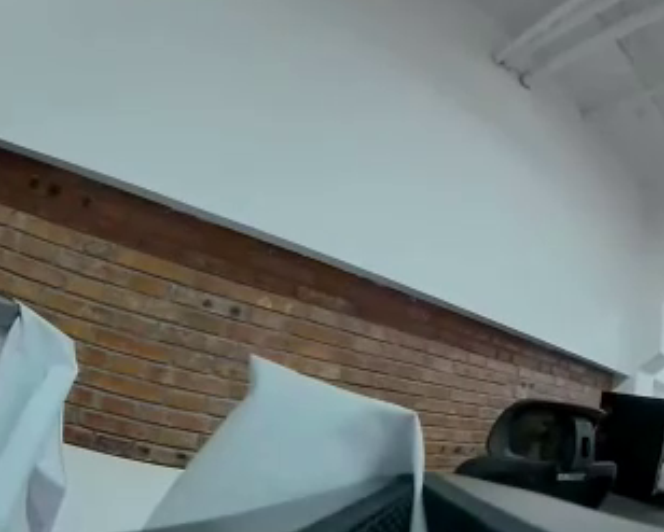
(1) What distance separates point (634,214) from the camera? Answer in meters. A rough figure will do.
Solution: Around 1.86 m.
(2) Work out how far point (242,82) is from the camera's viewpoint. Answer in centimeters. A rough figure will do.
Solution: Its depth is about 98 cm.
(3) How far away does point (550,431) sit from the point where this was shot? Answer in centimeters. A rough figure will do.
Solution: Roughly 55 cm from the viewpoint.
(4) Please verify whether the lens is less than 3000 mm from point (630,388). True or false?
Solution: True
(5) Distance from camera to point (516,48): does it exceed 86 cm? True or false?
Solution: True
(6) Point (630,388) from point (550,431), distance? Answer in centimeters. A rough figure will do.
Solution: It's about 195 cm.
